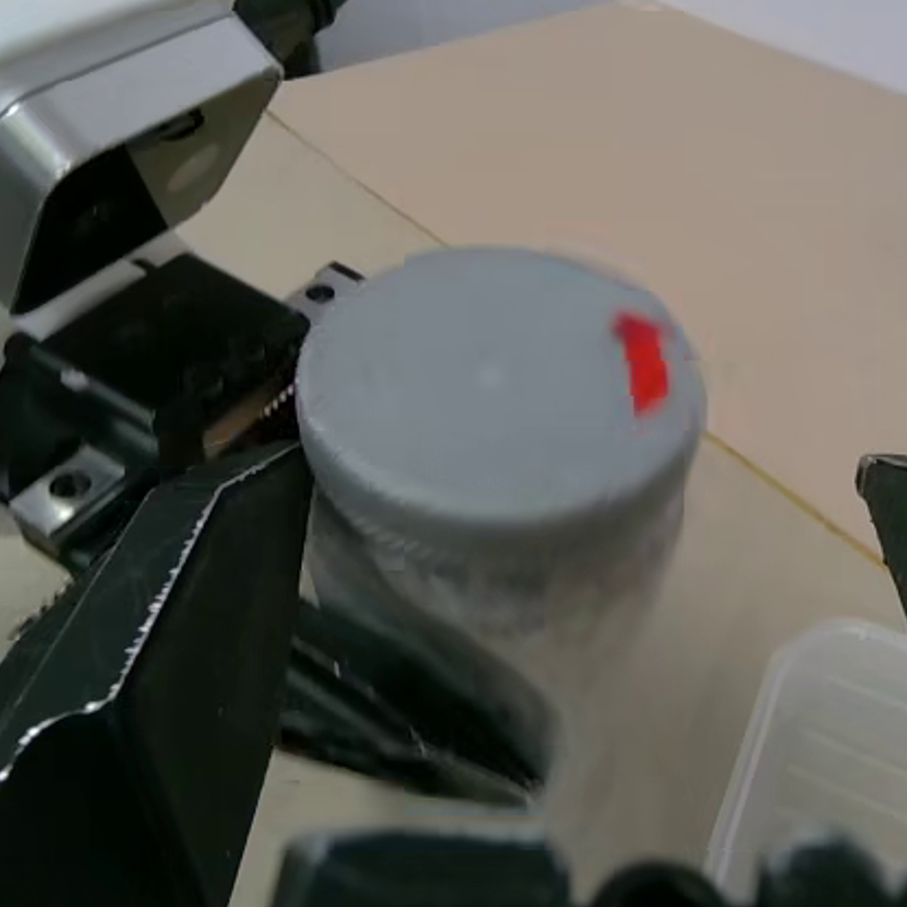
Q: Width of the grey lid at pixel (468,411) please. Answer in centimeters. Reply in plain English.
A: 4.5 cm, roughly.
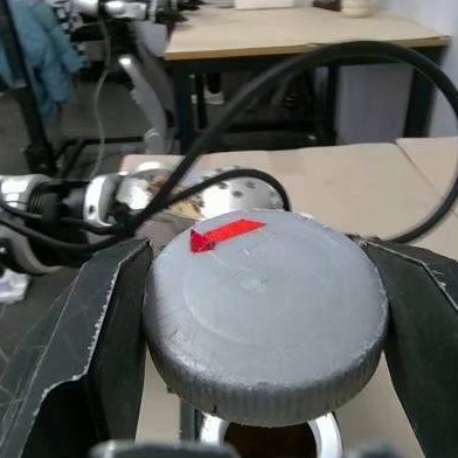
Q: Width of the round grey ribbed cap please. Answer in centimeters. Reply in plain English.
A: 4.4 cm, roughly.
